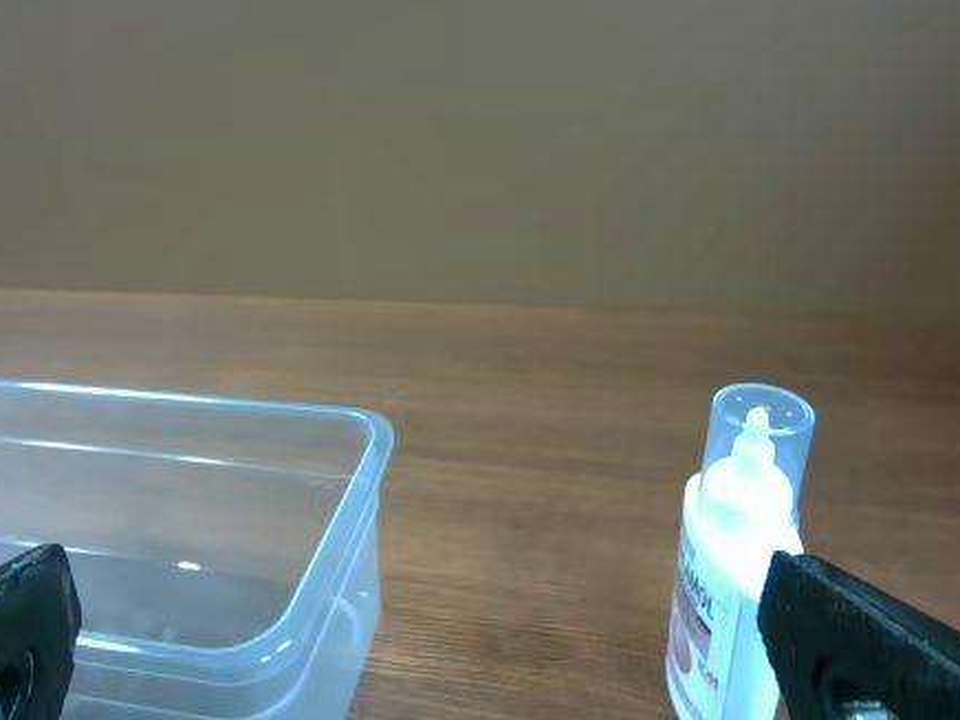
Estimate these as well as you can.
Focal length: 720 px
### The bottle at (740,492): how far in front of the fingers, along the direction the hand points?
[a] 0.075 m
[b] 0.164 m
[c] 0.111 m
c

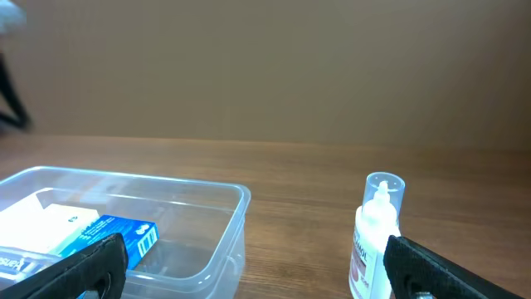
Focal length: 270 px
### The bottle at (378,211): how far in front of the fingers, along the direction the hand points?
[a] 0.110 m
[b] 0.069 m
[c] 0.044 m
a

